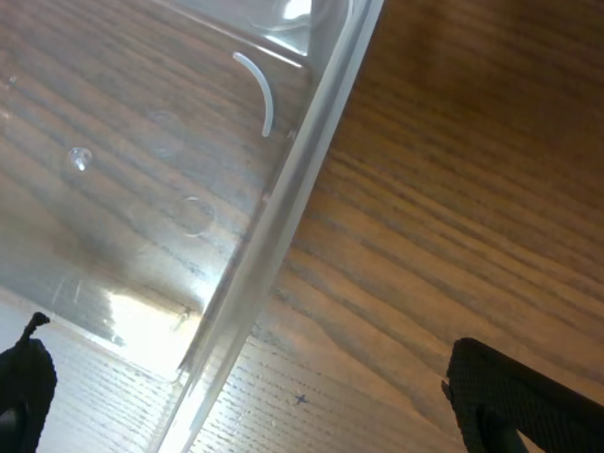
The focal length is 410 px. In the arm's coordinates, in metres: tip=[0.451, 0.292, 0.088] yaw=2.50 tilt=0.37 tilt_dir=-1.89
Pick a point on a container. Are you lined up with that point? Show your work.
Container: at (88, 132)
Going straight down, the gripper lands at: (273, 282)
Offset right in the image ~ -0.088 m
Offset up in the image ~ 0.069 m
Image right, in the arm's axes = (cos(yaw), sin(yaw)) = (cos(2.50), sin(2.50)) = (-0.801, 0.598)
Image up, in the arm's axes = (-sin(yaw), cos(yaw)) = (-0.598, -0.801)
Move = offset right * image right + offset up * image up = -0.088 * (-0.801, 0.598) + 0.069 * (-0.598, -0.801) = (0.029, -0.108) m
New position = tip + move = (0.451, 0.292) + (0.029, -0.108) = (0.480, 0.184) m
Length of the move = sqrt(0.029**2 + (-0.108)**2) = 0.112 m
Lined up (within 0.02 m)? 0.112 >= 0.02, so no
